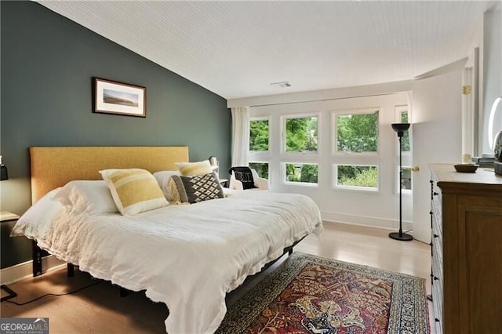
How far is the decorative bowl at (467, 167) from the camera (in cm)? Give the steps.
Edge pixels: (453, 166), (478, 166)
Real size ≈ 13.3 cm
Size in the image = 478 − 453 = 25 px
Focal length ≈ 280 px
Distance = focal length × real size / size in the image = 280 × 13.3 / 25 = 149.0 cm
